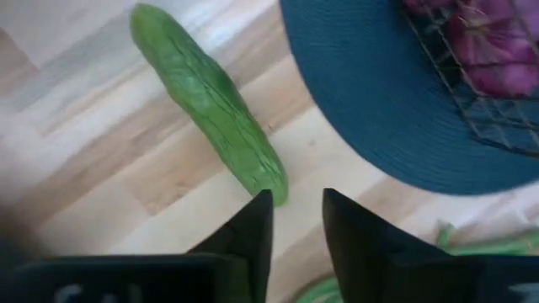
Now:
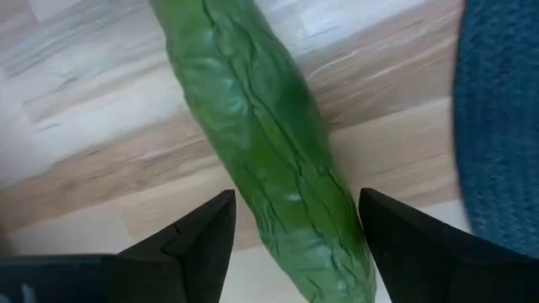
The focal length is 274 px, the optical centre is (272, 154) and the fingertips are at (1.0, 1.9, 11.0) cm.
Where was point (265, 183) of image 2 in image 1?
[218, 124]
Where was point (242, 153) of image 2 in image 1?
[204, 110]
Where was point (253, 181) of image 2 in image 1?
[211, 123]
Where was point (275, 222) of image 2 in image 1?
[228, 145]
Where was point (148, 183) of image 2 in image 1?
[140, 153]
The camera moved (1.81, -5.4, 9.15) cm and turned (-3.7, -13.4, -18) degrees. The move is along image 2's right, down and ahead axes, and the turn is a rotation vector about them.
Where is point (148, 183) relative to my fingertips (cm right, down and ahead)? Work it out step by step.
Same point in image 1: (140, 153)
Lens distortion: small
With the camera's turn undone = (140, 153) rotated by (3.7, 13.4, 18) degrees = (219, 108)
Shift in y = 108 − 183 = -75 px
Pixels from centre = 108 − 154 = -46 px
Depth = (focal length × move down − pixels from centre × move ahead) ÷ shift = (274 × (-5.4) − (-46) × 9.15) ÷ (-75) = (-1479.6 − (-420.9)) ÷ (-75) = -1058.7 ÷ (-75) = 14.1 cm
Right of the camera = (x − centre x) × depth ÷ focal length = (148 − 272) × 14.1 ÷ 274 = -6.4 cm
Down from the camera = (y − centre y) × depth ÷ focal length = (183 − 154) × 14.1 ÷ 274 = 1.5 cm
From the fingertips = (right, down, depth) − fingertips = (-6.4, 1.5, 14.1) − (1.0, 1.9, 11.0) = (-7.4, -0.4, 3.1) cm
Would the fingertips close on that exact spot? no
